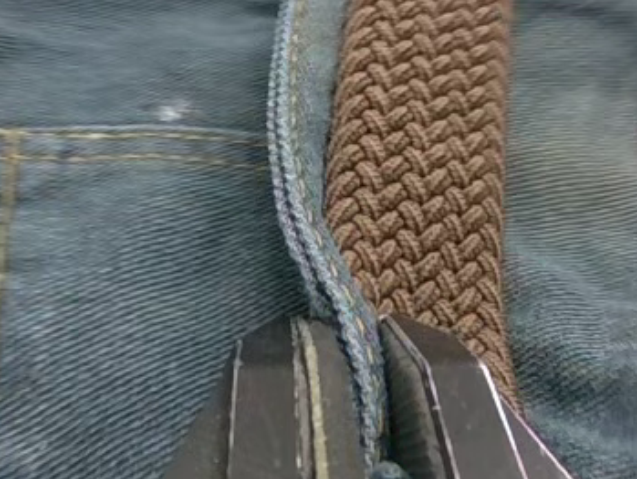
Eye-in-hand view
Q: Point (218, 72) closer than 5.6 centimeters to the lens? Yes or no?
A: no
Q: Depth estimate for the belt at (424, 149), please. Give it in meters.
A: The belt at (424, 149) sits about 0.110 meters away.
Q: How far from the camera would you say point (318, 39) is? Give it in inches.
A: 4.9 inches or so.
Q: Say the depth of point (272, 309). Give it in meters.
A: About 0.102 meters.
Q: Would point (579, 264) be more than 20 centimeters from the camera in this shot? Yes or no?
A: no
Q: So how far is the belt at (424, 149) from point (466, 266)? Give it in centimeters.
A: Roughly 2.1 centimeters.
